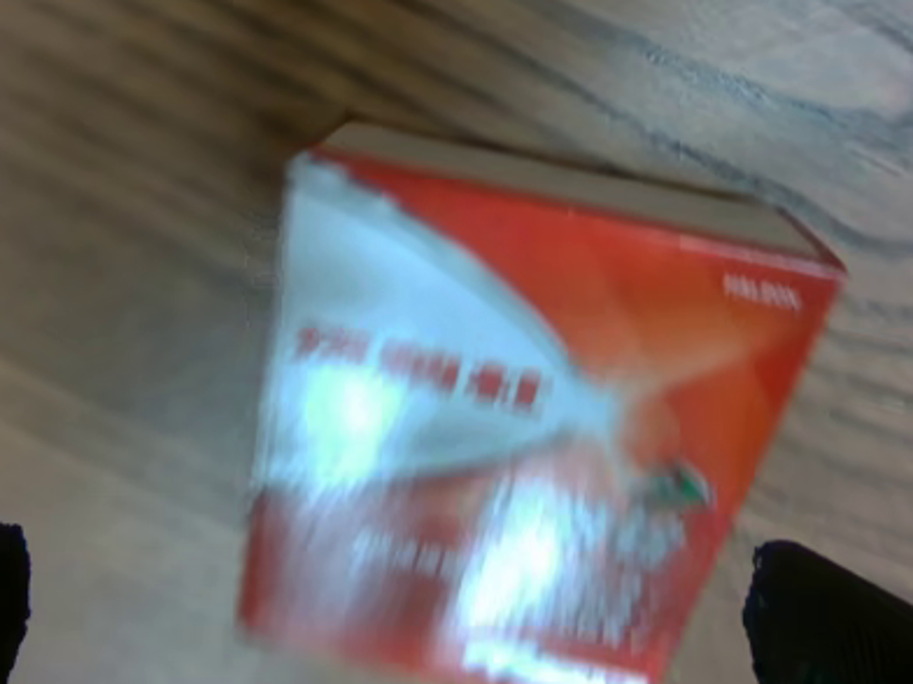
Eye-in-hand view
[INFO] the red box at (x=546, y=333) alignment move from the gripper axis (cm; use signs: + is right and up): 2.3, 2.3
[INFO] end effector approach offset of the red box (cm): 2.0
